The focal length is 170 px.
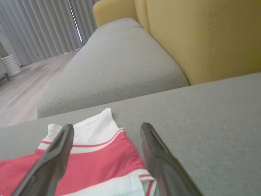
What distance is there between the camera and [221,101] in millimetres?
298

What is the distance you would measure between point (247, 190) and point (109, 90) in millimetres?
446

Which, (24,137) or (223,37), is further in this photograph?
(223,37)

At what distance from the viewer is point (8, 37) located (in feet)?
11.074

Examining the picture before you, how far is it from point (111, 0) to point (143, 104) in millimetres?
2510

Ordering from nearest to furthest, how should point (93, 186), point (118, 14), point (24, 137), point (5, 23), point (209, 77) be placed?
point (93, 186) → point (24, 137) → point (209, 77) → point (118, 14) → point (5, 23)

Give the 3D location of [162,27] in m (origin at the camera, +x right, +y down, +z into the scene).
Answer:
(0.156, -0.353, 0.915)

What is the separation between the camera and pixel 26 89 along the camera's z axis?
79.56 inches

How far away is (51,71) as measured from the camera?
8.196 feet

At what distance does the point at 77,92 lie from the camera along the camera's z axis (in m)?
0.577

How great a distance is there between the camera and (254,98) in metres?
0.287

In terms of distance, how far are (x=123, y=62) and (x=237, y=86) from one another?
42.1 centimetres

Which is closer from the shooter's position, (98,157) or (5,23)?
(98,157)

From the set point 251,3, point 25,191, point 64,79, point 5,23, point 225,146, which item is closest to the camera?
point 25,191

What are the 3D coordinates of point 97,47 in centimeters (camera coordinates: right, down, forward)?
(-20.8, -31.0, 105.3)

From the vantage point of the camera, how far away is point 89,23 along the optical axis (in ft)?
11.146

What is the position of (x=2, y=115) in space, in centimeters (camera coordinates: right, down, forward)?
(-126.1, 15.8, 146.8)

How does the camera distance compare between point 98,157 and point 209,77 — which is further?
point 209,77

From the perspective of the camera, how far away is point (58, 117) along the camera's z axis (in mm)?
386

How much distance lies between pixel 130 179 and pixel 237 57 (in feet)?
1.412

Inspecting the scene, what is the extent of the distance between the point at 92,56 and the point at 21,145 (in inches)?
25.59

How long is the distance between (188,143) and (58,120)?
27.9 cm

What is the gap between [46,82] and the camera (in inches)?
80.57
